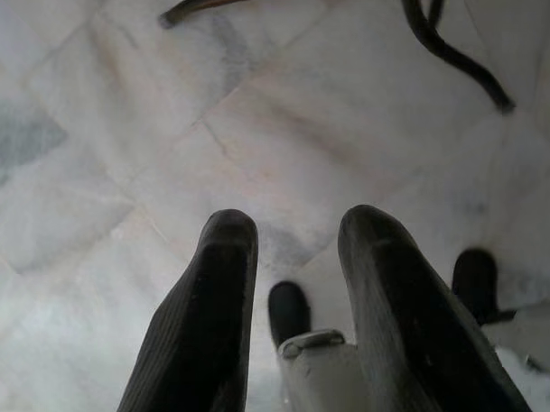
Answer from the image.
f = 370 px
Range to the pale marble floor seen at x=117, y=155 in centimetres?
65.8 cm
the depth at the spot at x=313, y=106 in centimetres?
65.0 cm
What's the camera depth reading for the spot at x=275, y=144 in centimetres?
65.0 cm
